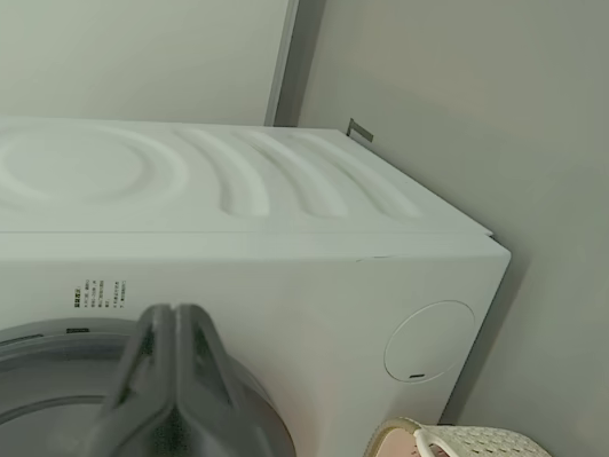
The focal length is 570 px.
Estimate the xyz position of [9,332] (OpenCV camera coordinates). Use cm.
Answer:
(-24.4, 8.4, 42.5)

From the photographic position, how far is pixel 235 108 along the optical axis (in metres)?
1.00

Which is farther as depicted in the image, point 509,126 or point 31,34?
point 31,34

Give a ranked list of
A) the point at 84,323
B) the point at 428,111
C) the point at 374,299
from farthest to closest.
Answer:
the point at 428,111 → the point at 374,299 → the point at 84,323

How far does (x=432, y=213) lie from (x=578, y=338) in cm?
18.2

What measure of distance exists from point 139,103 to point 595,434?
76.8cm

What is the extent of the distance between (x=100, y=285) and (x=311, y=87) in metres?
0.78

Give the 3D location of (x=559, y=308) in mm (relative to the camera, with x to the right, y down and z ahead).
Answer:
(222, 75, 569)

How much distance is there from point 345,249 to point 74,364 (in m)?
0.26

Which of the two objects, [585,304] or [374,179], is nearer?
[585,304]

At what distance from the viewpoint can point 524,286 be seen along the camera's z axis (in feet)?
2.01

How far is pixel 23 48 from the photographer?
33.32 inches

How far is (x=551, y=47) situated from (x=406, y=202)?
0.611ft

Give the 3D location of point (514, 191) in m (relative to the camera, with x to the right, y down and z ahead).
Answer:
(0.203, -0.033, 0.644)

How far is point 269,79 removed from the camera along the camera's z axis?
3.294 feet

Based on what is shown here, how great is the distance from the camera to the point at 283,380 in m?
0.54

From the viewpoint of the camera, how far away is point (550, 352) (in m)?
0.57

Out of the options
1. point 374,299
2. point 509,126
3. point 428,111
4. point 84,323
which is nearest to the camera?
point 84,323

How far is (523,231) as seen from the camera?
624 millimetres

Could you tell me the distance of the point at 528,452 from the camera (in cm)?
52.0

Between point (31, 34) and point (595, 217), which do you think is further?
point (31, 34)

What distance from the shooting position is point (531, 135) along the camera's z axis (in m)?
0.63

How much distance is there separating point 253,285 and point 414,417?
9.83 inches
